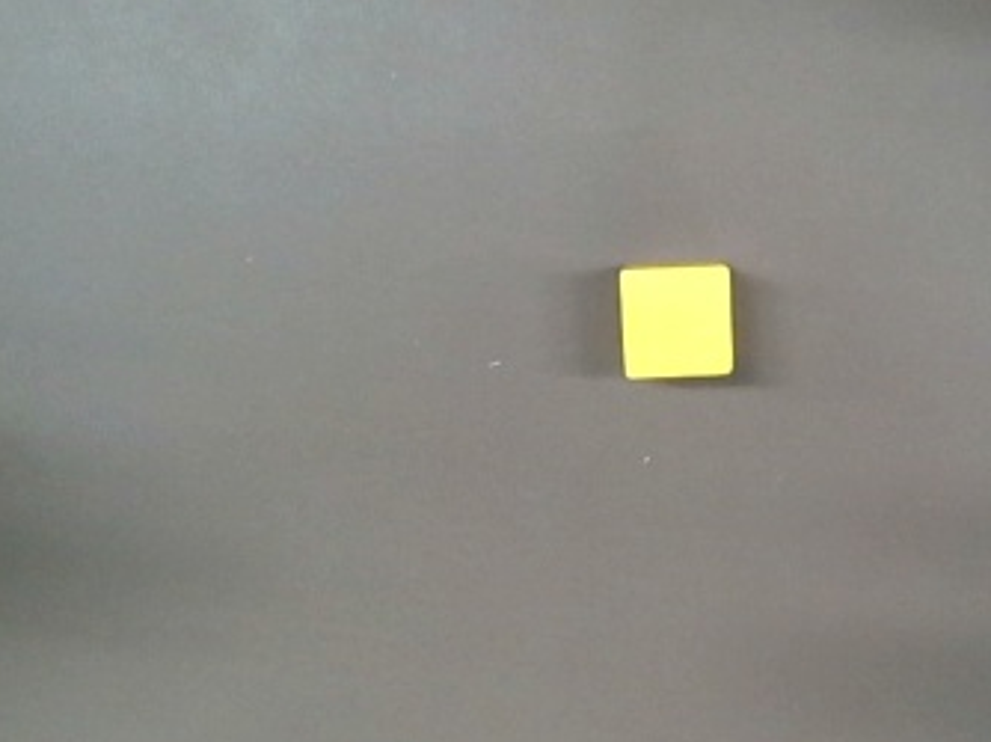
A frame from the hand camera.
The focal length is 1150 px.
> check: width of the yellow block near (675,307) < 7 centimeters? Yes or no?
yes
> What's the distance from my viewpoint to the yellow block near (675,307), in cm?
Maybe 51.4 centimeters.
